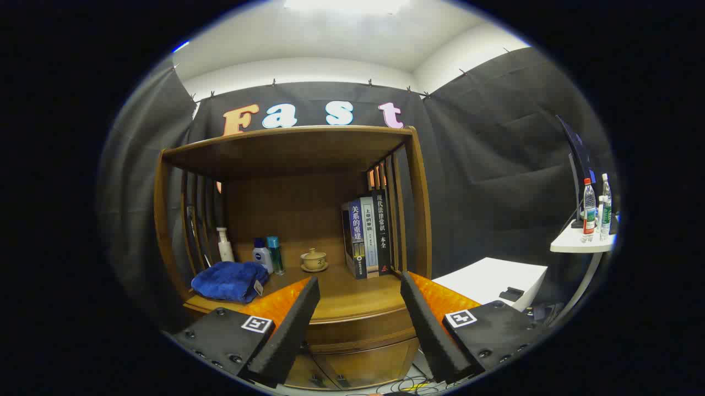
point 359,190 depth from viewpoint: 26.9 inches
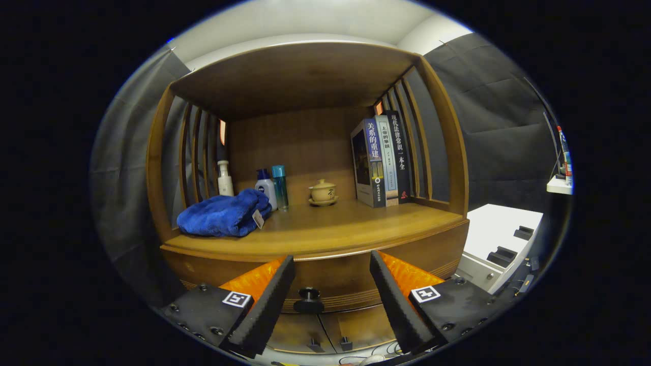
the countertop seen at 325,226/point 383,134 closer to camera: the countertop seen at 325,226
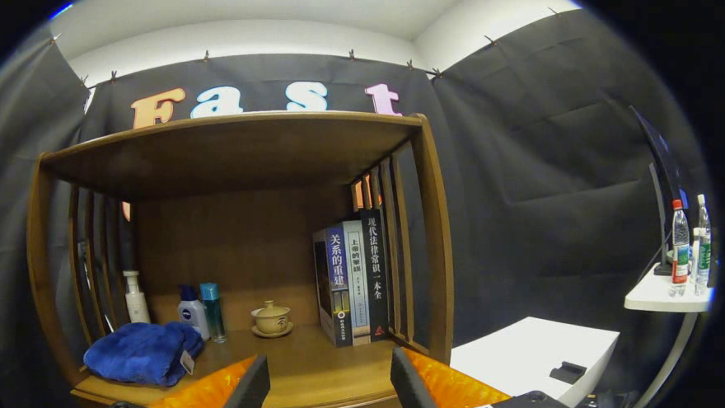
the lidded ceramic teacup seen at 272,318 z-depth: 18.6 inches
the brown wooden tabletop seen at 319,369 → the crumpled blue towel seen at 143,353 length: 10.9 inches
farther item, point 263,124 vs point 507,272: point 507,272
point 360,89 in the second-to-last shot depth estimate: 16.0 inches
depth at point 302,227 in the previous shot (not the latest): 11.8 inches
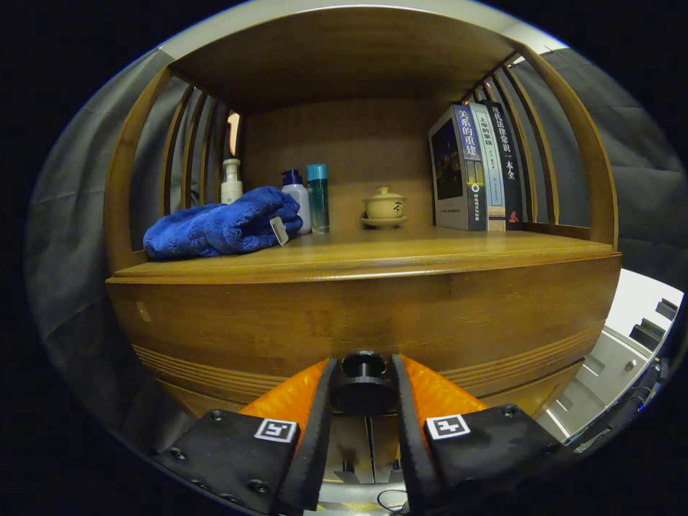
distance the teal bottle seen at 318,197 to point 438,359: 14.6 inches
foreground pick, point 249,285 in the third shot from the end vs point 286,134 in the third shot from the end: point 249,285 in the third shot from the end
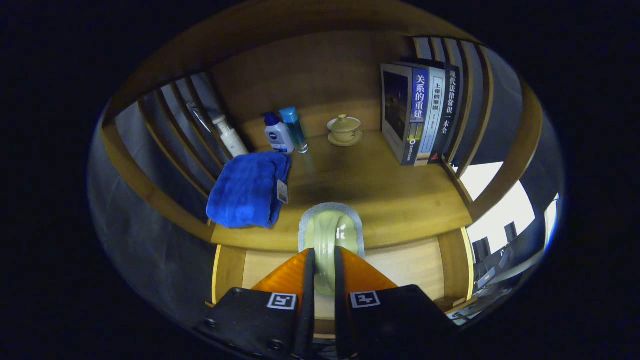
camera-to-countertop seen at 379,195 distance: 12.0 inches
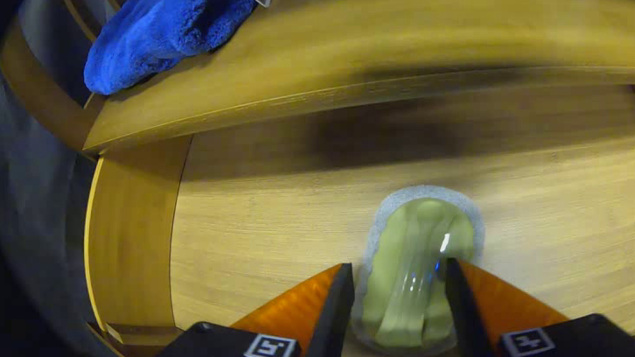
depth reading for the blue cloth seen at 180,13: 4.9 inches
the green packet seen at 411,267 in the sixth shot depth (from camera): 5.9 inches
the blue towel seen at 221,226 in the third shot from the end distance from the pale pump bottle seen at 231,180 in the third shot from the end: 11.2 inches
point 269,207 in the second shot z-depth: 15.9 inches
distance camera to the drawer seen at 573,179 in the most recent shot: 6.2 inches
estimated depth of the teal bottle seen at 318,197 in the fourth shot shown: 16.6 inches
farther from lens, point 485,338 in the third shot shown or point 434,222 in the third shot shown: point 485,338 in the third shot shown
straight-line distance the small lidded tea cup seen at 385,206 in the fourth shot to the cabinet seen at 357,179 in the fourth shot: 5.2 inches
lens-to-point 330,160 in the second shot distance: 22.2 inches
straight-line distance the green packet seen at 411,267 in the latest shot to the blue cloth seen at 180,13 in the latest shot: 8.4 inches
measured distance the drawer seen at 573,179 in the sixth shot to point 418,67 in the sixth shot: 6.9 inches
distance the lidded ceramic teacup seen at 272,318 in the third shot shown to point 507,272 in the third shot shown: 42.2 inches
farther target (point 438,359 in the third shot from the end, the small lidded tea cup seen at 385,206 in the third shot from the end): the small lidded tea cup seen at 385,206 in the third shot from the end
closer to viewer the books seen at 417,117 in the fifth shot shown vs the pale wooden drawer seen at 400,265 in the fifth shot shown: the books
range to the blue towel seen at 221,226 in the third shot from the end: 7.7 inches
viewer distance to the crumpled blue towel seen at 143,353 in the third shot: 9.1 inches
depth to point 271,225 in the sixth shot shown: 9.7 inches
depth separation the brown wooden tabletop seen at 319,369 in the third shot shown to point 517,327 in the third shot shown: 14.5 inches
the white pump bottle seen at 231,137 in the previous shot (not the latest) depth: 14.2 inches
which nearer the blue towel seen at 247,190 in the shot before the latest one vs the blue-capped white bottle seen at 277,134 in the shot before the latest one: the blue towel
